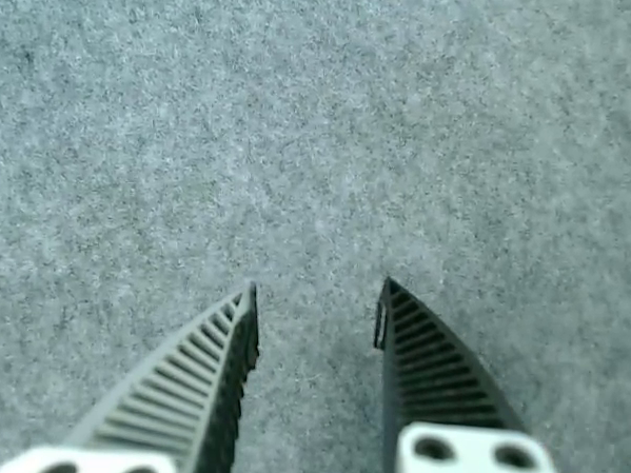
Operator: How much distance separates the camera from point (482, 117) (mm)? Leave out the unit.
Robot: 242
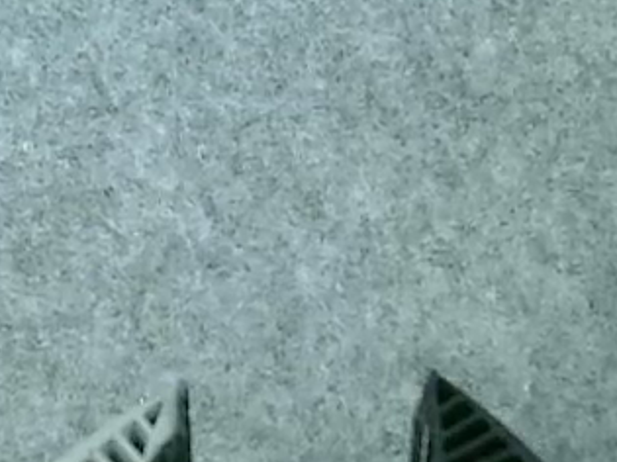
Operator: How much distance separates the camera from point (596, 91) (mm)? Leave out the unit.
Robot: 247
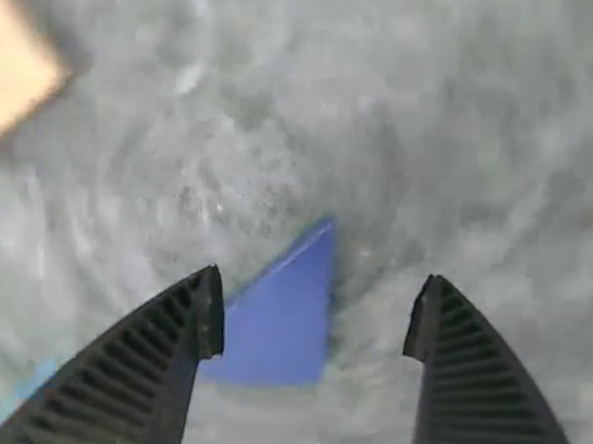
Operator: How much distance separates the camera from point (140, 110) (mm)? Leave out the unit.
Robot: 147
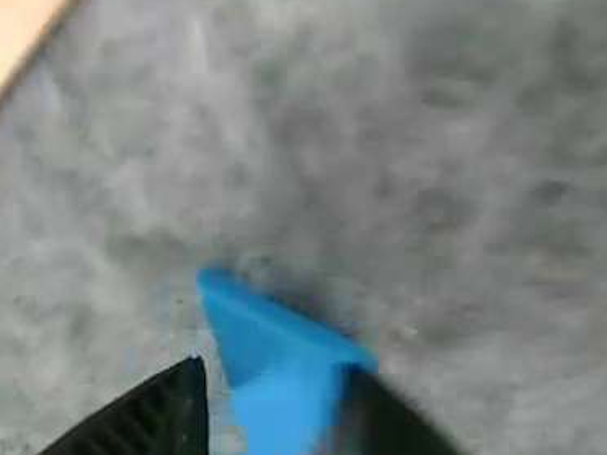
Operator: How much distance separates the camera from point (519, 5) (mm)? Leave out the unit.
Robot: 104
